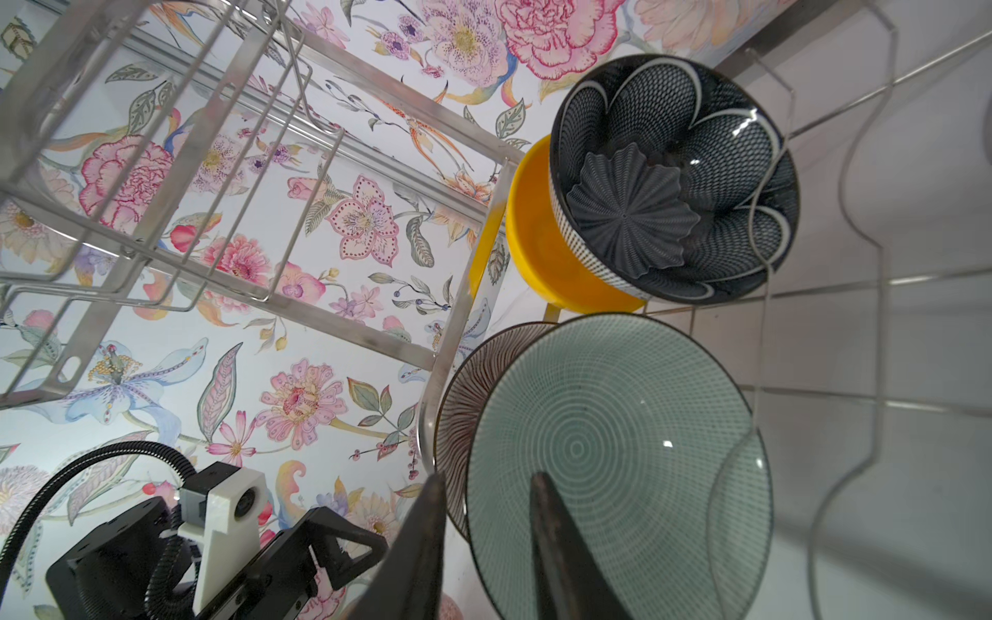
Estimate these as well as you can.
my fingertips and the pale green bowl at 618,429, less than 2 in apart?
no

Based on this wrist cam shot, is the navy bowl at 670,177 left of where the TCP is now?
no

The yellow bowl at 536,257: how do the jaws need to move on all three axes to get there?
right: 1.3 in, up: 0.7 in and forward: 4.7 in

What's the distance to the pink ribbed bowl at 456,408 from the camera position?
about 6.8 in

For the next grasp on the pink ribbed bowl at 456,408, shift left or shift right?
left

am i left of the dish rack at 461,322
no

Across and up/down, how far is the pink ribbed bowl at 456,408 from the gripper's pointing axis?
left: 0.5 in and down: 1.5 in

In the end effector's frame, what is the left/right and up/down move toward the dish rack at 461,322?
left: 0.5 in and down: 1.4 in

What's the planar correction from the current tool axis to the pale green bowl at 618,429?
right: 2.5 in and down: 1.4 in

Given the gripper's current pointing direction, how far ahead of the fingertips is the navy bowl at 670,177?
about 5.5 in

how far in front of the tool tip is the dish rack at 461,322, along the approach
about 5.6 in

